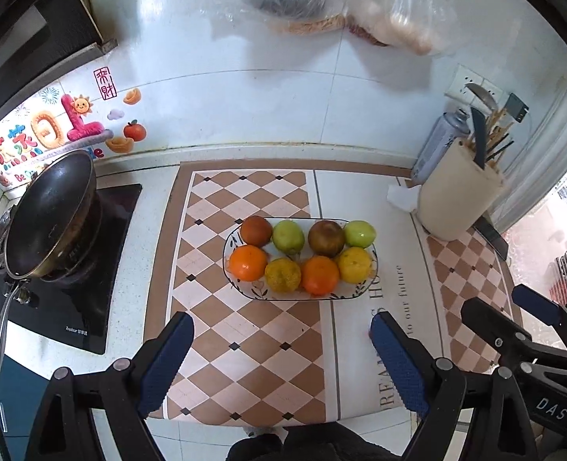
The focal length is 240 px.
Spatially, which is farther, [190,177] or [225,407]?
[190,177]

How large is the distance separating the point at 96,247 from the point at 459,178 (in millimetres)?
765

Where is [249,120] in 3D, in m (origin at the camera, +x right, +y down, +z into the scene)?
(-0.073, -0.243, 0.491)

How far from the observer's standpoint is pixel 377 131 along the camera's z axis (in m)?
0.518

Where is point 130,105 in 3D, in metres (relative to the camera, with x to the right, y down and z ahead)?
(-0.334, -0.281, 0.400)

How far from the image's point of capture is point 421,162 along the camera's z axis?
0.528 metres

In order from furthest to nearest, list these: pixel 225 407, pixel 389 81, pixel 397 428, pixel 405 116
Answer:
pixel 397 428, pixel 405 116, pixel 389 81, pixel 225 407

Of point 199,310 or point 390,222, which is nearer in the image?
point 199,310

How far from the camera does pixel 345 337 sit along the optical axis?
37.3 centimetres

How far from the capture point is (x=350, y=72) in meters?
0.389

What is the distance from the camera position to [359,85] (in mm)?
416

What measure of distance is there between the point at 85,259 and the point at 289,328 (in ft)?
1.439

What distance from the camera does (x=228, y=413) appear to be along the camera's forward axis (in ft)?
0.962

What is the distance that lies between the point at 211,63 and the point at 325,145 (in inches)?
12.82

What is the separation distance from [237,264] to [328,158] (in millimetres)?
364

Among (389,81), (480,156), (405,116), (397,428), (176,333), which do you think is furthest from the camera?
(397,428)

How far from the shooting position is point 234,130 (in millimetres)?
511

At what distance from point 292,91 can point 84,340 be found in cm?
65.0

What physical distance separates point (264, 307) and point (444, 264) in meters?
0.407

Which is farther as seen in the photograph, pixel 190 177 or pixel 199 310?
pixel 190 177

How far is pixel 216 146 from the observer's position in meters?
0.538

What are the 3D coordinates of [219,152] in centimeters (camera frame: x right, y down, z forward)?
(-15.3, -18.9, 54.7)

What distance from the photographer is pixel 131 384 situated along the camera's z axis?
5.9 centimetres
